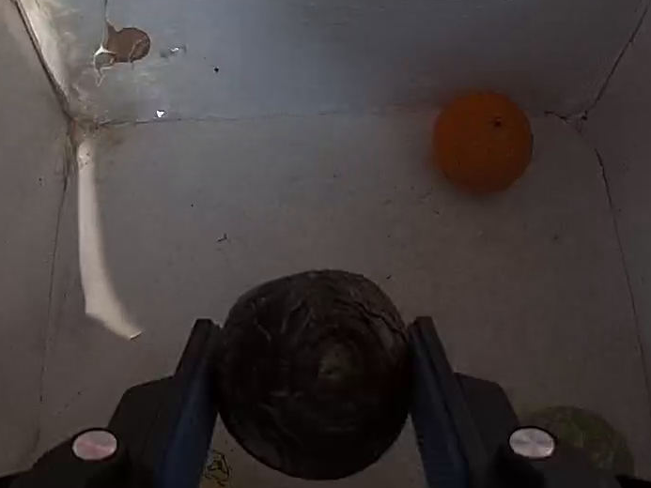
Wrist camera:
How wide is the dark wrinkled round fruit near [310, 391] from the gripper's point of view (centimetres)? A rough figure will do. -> 4 cm
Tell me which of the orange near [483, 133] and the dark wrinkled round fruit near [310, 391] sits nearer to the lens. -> the dark wrinkled round fruit
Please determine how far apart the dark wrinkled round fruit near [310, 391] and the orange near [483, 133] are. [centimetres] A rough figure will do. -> 14 cm
